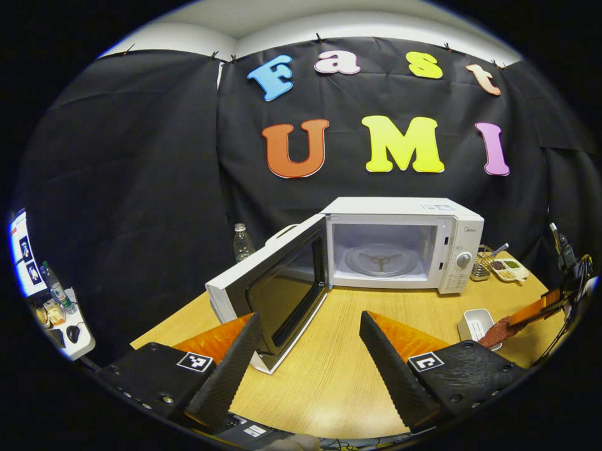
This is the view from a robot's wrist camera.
Which of the two, point column 145, row 254 or point column 253, row 297, is further from the camera? Answer in a sentence. Answer: Between point column 145, row 254 and point column 253, row 297, the greater distance from the camera belongs to point column 145, row 254.
Find the distance between point column 204, row 193 and the camera. Answer in a sentence. Answer: Point column 204, row 193 is at a depth of 81.5 cm.
Need depth of point column 379, row 206 from the camera. Answer in a sentence. Answer: The z-distance from the camera to point column 379, row 206 is 48.1 cm.
I want to know how far point column 195, row 127 is from the camera. Answer in a sentence. Answer: Along the camera's viewing axis, point column 195, row 127 is 71.3 cm out.
